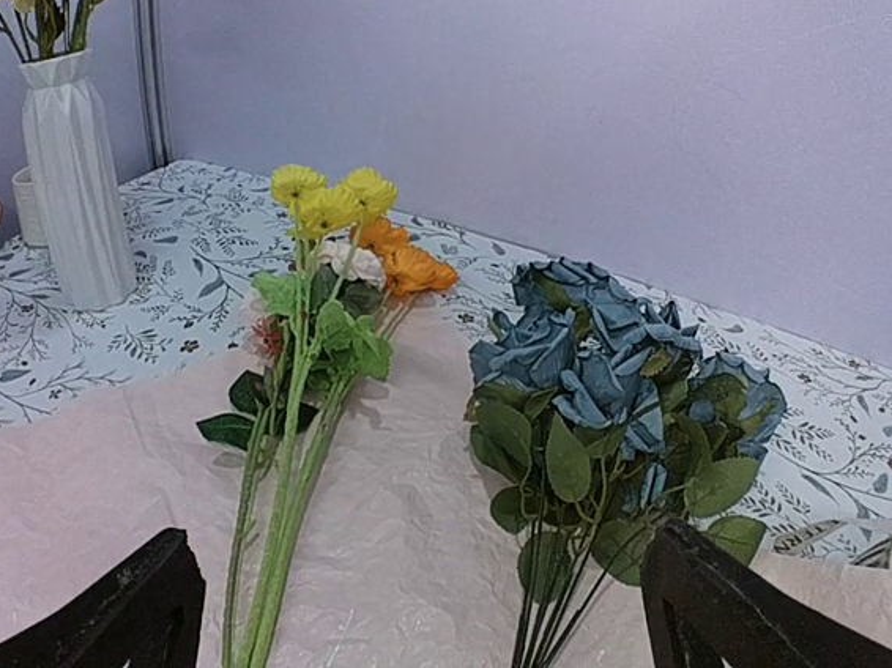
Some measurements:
Of the pink wrapping paper at (26, 511) and the white vase at (68, 144), the object with the smaller distance to the gripper's fingertips is the pink wrapping paper.
toward the yellow flower at (295, 180), the camera-relative depth direction for the pink wrapping paper at (26, 511): farther
In the image, the yellow flower at (295, 180) is, relative to the pink wrapping paper at (26, 511), on the right.
Vertical direction in the photo, the yellow flower at (295, 180) to the pink wrapping paper at (26, 511): down.
